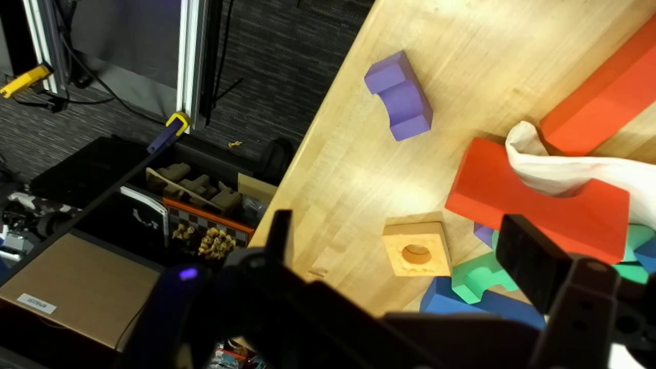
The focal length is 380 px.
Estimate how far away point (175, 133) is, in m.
0.59
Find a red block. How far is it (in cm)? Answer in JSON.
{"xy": [527, 197], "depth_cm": 35.6}
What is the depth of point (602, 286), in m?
0.11
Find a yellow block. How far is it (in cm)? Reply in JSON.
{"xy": [409, 239], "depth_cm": 49.5}
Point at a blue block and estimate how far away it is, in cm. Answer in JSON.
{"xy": [507, 307], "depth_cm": 51.7}
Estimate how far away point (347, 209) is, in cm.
52.0
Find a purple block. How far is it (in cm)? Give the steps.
Position in the image: (402, 97)
Opposite edges: (381, 60), (417, 134)
Span in pixels = sqrt((417 - 381)^2 + (134 - 60)^2) = 82 px
True span ≈ 8.1 cm
Distance from the camera = focal length * true span / span in pixels = 380 * 8.1 / 82 = 37.5 cm
